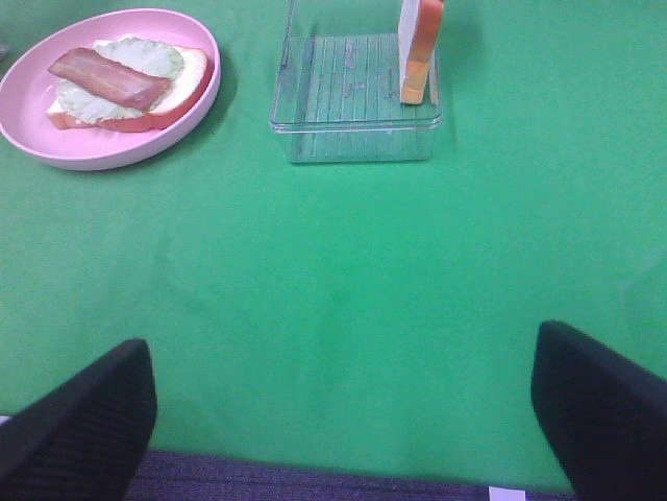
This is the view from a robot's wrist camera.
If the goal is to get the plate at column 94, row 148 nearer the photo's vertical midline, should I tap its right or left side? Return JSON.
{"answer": "left"}
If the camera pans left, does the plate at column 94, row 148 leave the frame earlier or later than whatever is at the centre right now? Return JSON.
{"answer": "later"}
